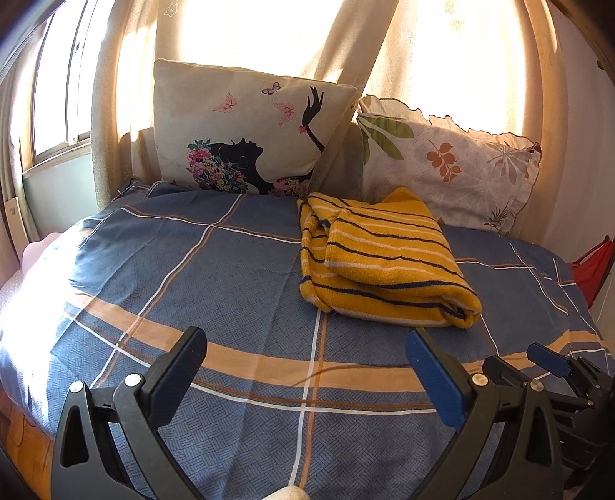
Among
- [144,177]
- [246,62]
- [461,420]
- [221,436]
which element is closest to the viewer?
[461,420]

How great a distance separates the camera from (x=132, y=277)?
23.9 centimetres

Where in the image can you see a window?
[57, 96]

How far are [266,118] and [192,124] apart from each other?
0.134m

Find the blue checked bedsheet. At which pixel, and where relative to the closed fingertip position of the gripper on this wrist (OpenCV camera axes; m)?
[215,269], offset (-0.110, -0.021, 0.143)

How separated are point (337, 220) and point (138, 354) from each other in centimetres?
24.6

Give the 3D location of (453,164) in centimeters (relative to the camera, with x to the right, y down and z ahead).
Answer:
(29.3, -18.6, 37.7)

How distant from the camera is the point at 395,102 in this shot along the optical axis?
0.354 meters

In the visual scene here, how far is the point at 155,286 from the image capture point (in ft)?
0.770

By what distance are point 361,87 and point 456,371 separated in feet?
1.555

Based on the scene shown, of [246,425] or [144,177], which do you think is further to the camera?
[144,177]

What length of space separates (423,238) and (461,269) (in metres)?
0.120

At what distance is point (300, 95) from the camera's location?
310 millimetres

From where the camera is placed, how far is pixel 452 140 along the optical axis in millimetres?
357

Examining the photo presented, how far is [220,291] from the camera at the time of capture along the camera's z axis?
24.4cm

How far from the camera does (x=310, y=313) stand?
0.757 ft

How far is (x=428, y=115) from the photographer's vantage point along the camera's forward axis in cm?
37.9

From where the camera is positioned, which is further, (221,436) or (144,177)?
(144,177)

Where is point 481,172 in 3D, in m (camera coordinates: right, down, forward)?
(0.367, -0.180, 0.371)
